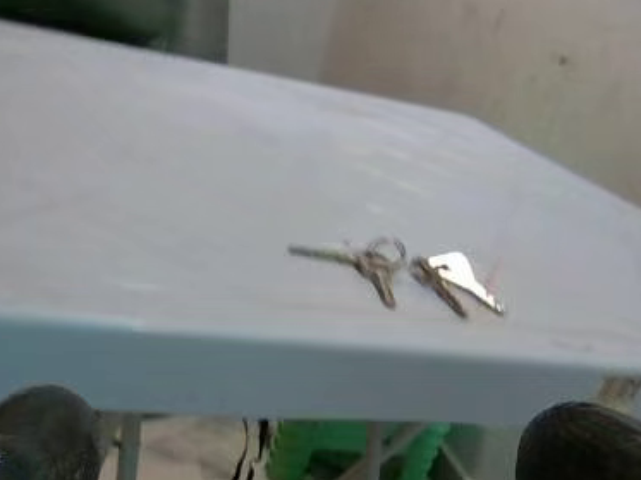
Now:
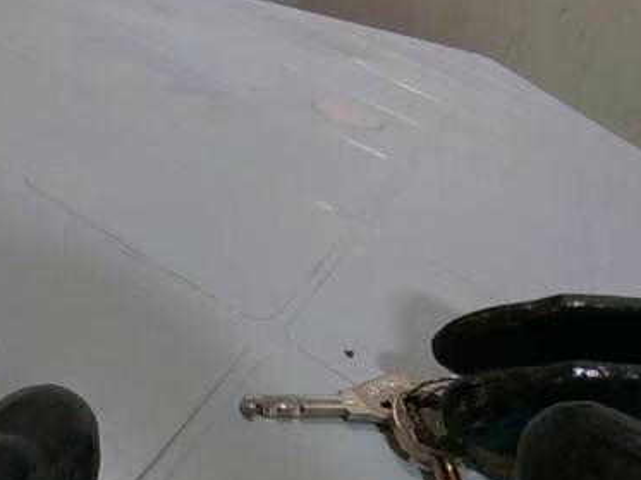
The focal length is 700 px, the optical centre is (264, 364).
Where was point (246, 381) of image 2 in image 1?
[291, 246]
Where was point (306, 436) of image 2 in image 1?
[316, 263]
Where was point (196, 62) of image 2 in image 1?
[248, 120]
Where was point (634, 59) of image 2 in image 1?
[589, 115]
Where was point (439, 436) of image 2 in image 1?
[379, 267]
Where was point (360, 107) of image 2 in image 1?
[358, 147]
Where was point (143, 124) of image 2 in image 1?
[224, 152]
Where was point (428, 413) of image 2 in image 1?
[375, 259]
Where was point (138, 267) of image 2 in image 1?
[236, 208]
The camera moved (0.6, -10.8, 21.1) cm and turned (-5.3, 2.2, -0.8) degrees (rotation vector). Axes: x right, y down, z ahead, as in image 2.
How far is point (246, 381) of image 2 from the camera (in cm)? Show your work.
Match in image 1: (291, 246)
Lens distortion: small
With the camera's turn undone = (291, 246) rotated by (5.3, -2.2, 0.8) degrees = (266, 178)
Shift in y = 178 − 381 = -203 px
Pixels from centre = 178 − 364 = -186 px
Depth = (focal length × move down − pixels from centre × move ahead) ÷ shift = (700 × (-10.8) − (-186) × 21.1) ÷ (-203) = (-7560 − (-3924.6)) ÷ (-203) = -3635.4 ÷ (-203) = 17.9 cm
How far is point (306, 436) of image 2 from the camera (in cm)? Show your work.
Match in image 1: (316, 263)
Lens distortion: small
With the camera's turn undone = (316, 263) rotated by (5.3, -2.2, 0.8) degrees = (292, 197)
Shift in y = 197 − 436 = -239 px
Pixels from centre = 197 − 364 = -167 px
Depth = (focal length × move down − pixels from centre × move ahead) ÷ shift = (700 × (-10.8) − (-167) × 21.1) ÷ (-239) = (-7560 − (-3523.7)) ÷ (-239) = -4036.3 ÷ (-239) = 16.9 cm
